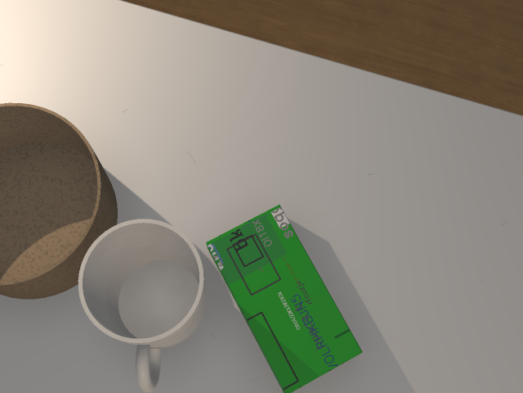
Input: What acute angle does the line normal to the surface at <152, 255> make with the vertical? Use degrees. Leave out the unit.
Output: 86
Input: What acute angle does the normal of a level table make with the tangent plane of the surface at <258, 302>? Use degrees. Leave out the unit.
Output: 90
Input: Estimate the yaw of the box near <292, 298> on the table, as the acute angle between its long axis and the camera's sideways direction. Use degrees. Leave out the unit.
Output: 62
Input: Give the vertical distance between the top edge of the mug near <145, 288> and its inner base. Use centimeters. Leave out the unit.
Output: 11.7
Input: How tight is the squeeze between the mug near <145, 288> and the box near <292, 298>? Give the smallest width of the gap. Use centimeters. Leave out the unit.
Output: 1.7
